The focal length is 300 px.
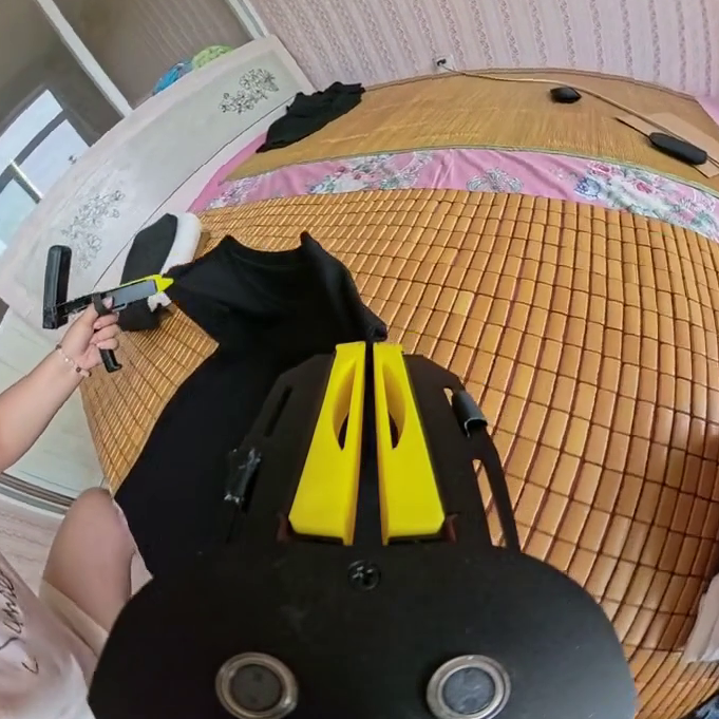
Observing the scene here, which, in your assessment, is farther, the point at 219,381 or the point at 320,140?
the point at 320,140

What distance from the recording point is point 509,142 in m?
0.44

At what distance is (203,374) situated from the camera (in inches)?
16.74

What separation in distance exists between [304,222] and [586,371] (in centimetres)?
53.8

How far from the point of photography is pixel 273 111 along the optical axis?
1.07 metres

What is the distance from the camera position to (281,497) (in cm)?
6.4

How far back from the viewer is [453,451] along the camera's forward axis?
7.3cm

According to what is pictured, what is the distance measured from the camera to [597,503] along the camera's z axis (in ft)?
0.59

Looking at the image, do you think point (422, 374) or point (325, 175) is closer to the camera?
point (422, 374)

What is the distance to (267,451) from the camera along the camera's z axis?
74 mm

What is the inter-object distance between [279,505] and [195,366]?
47.7 cm

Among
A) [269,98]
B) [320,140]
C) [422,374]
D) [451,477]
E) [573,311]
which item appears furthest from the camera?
[269,98]

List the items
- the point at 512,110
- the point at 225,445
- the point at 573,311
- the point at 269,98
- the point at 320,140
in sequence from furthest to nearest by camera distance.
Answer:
the point at 269,98
the point at 320,140
the point at 512,110
the point at 225,445
the point at 573,311

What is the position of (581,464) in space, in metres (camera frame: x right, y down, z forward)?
(0.187, 0.091, 0.201)

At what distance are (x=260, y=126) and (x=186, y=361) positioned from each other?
1233 mm

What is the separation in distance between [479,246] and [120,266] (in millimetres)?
1235

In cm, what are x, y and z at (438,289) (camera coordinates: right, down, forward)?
(9.5, -8.3, 34.0)

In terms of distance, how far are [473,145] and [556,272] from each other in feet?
1.25

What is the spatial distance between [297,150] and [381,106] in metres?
0.34

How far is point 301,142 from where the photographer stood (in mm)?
871

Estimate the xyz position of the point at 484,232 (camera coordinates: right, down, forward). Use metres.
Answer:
(0.169, -0.170, 0.356)

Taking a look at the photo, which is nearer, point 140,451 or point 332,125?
point 140,451

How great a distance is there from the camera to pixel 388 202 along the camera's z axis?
470mm
